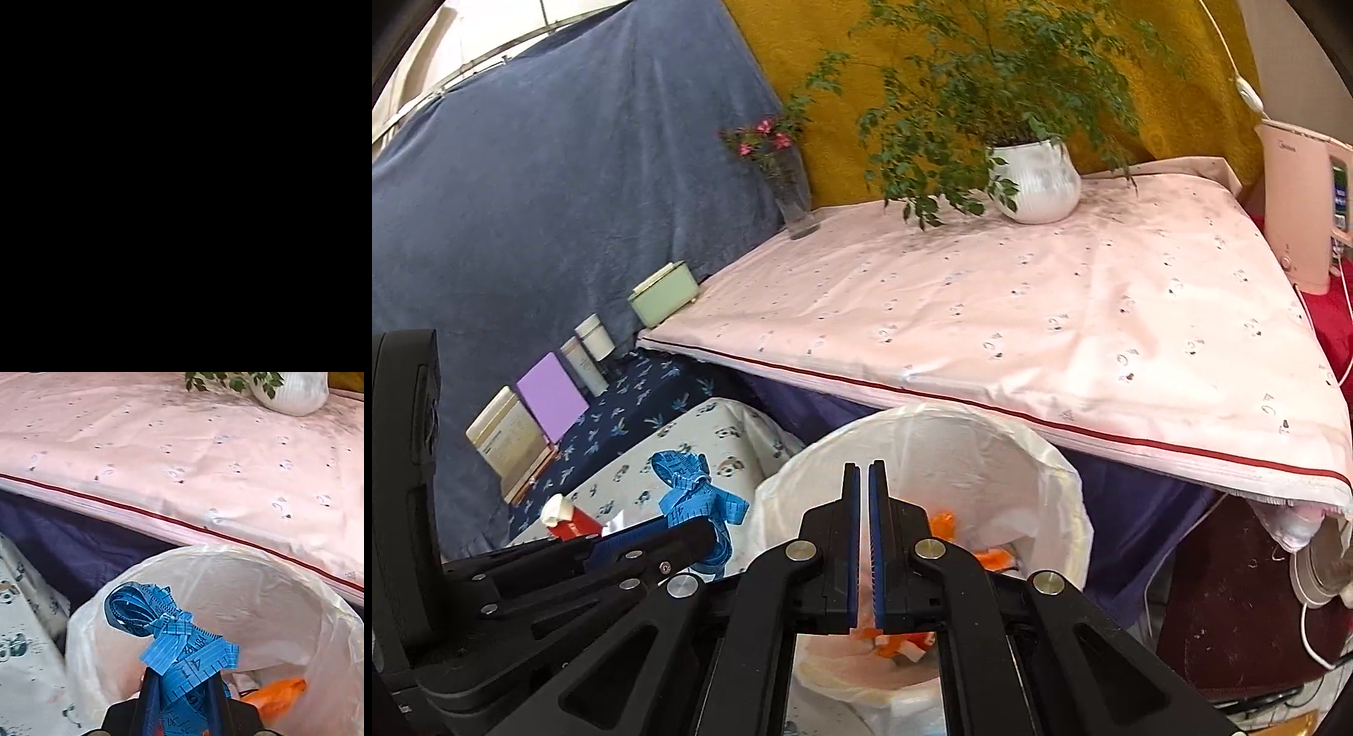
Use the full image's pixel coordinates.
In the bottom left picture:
> What's the 3D distance the white plastic bag near (337, 628) to the crumpled blue measuring tape near (176, 644), in centimetres?
23 centimetres.
> Say the depth of the crumpled blue measuring tape near (176, 644). I need it in centimetres.
11 centimetres.
> When you look at this picture and think about how far things are from the camera, which would you say is nearer, the white plastic bag near (337, 628) or pixel (24, 675)?
Pixel (24, 675).
